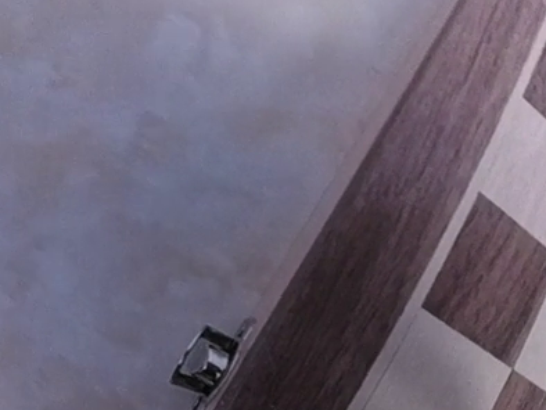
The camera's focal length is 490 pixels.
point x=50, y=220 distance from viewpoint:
0.11 metres
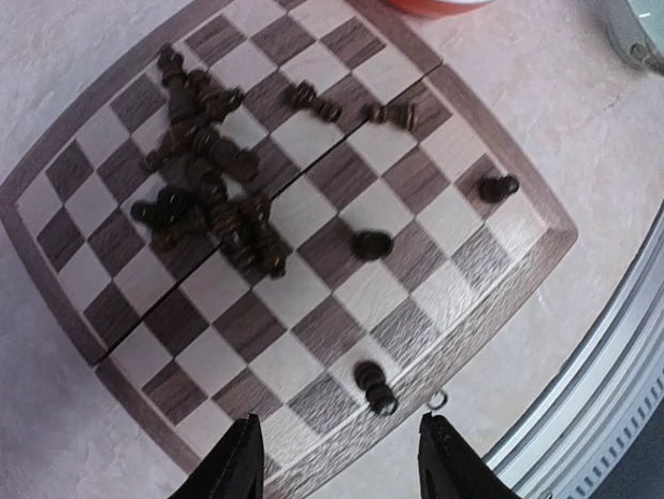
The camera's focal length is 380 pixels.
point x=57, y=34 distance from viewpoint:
0.22 metres
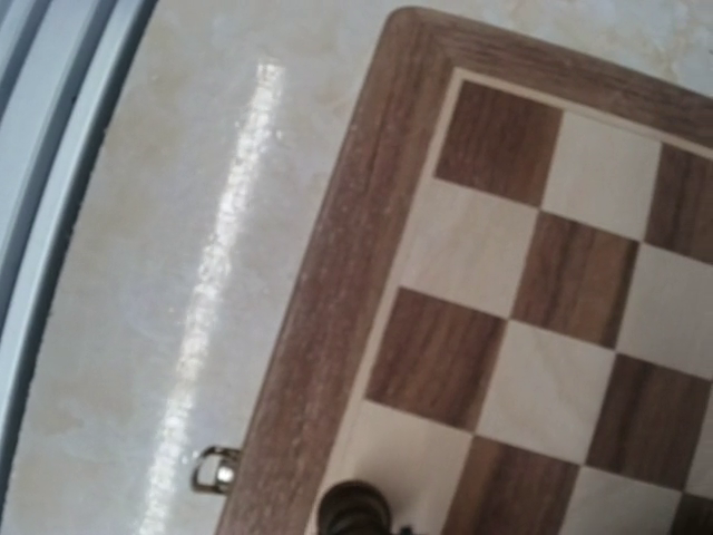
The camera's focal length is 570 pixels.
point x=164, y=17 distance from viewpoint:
0.19 metres
